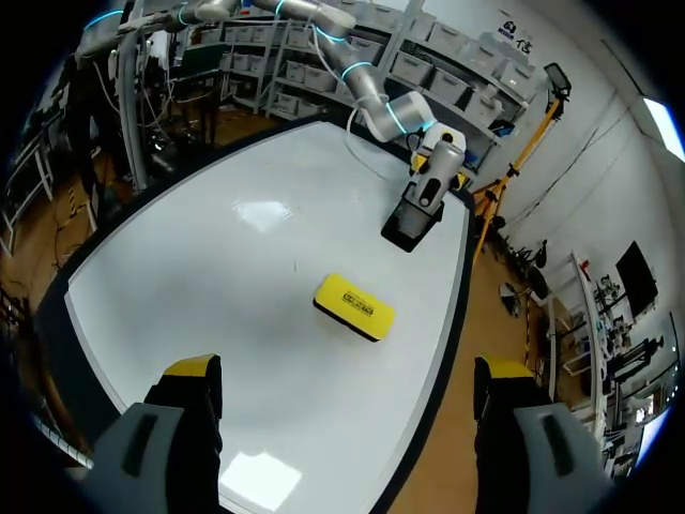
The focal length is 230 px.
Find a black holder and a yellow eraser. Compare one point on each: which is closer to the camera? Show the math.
Black holder: at (391, 230), depth ≈ 42.7 cm
Yellow eraser: at (350, 305), depth ≈ 29.5 cm
Comparison: 29.5 < 42.7
Closer: yellow eraser
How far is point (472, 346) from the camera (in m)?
1.324
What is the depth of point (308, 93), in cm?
197.4
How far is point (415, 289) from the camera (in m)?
0.378
